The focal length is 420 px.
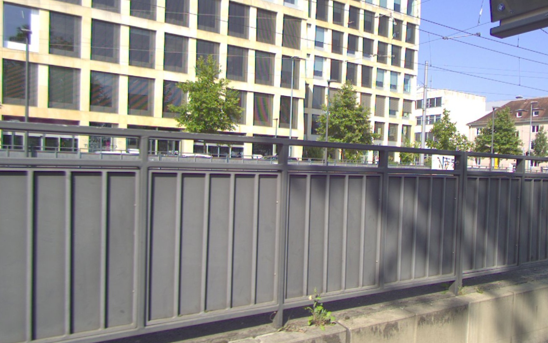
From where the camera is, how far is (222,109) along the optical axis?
2915 cm

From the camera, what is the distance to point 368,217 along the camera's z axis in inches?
97.0

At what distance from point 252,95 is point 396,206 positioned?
37109 mm

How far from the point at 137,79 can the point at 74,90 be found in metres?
4.63

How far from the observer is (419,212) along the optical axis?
8.82 feet

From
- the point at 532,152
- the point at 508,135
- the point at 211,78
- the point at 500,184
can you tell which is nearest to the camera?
the point at 500,184

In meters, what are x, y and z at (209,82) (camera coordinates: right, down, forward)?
(-4.37, -5.83, 28.66)

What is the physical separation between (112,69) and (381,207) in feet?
112

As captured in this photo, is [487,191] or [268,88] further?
[268,88]

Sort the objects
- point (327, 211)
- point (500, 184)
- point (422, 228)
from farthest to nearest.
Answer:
point (500, 184) → point (422, 228) → point (327, 211)

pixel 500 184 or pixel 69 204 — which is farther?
pixel 500 184

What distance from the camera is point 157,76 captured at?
34263mm

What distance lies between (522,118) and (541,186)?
62.7 m

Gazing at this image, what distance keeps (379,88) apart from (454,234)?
60.2 m

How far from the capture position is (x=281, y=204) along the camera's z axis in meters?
2.16

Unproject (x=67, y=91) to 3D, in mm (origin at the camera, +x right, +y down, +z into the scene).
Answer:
(-15256, -5688, 31640)

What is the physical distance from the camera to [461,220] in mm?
2848

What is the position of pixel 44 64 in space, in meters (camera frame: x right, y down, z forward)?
(-16.42, -7.37, 30.63)

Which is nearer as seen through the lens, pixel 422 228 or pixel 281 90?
pixel 422 228

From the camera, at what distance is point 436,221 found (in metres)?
2.77

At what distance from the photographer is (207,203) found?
1960mm

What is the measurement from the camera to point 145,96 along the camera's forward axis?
3421 centimetres

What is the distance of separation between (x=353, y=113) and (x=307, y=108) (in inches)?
796
